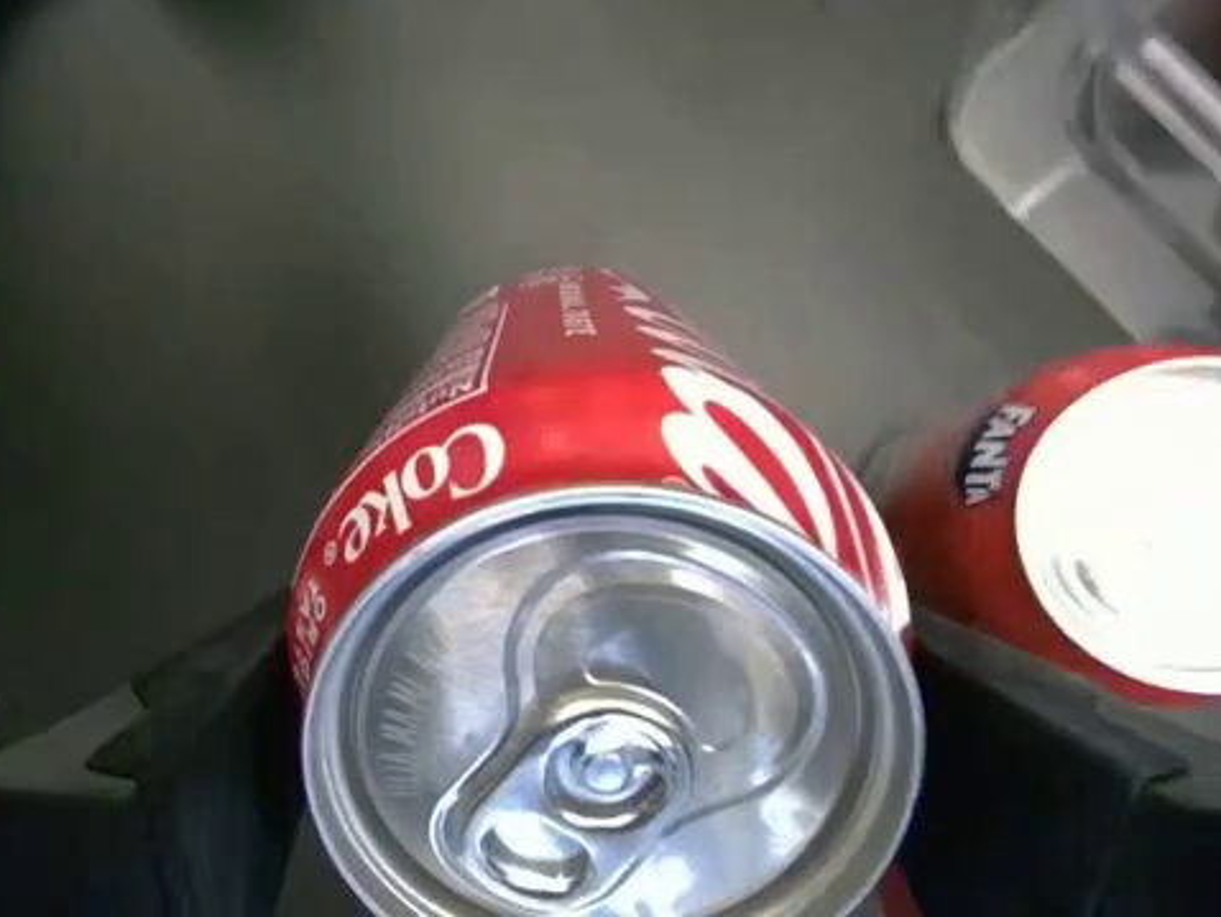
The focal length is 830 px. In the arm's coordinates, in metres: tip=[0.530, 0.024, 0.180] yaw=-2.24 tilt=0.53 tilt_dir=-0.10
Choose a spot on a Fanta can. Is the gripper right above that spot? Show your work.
Fanta can: at (1150, 517)
Spot straight below the gripper: (582, 603)
Gap right in the picture ~ 0.085 m
Gap up in the picture ~ 0.012 m
Picture right, in the arm's axes = (cos(yaw), sin(yaw)) = (cos(-2.24), sin(-2.24)) = (-0.620, -0.784)
Picture up, in the arm's axes = (-sin(yaw), cos(yaw)) = (0.784, -0.620)
Move = gap right * picture right + gap up * picture up = 0.085 * (-0.620, -0.784) + 0.012 * (0.784, -0.620) = (-0.043, -0.074) m
New position = tip + move = (0.530, 0.024) + (-0.043, -0.074) = (0.487, -0.050) m
Length of the move = sqrt((-0.043)**2 + (-0.074)**2) = 0.086 m
Lined up (within 0.02 m)? 0.086 >= 0.02, so no
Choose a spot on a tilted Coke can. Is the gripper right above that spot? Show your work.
Tilted Coke can: at (606, 619)
Spot straight below the gripper: (582, 603)
Gap right in the picture ~ 0.010 m
Gap up in the picture ~ 0.002 m
Picture right, in the arm's axes = (cos(yaw), sin(yaw)) = (cos(-2.24), sin(-2.24)) = (-0.620, -0.784)
Picture up, in the arm's axes = (-sin(yaw), cos(yaw)) = (0.784, -0.620)
Move = gap right * picture right + gap up * picture up = 0.010 * (-0.620, -0.784) + 0.002 * (0.784, -0.620) = (-0.005, -0.009) m
New position = tip + move = (0.530, 0.024) + (-0.005, -0.009) = (0.525, 0.015) m
Length of the move = sqrt((-0.005)**2 + (-0.009)**2) = 0.010 m
Lined up (within 0.02 m)? 0.010 < 0.02, so yes
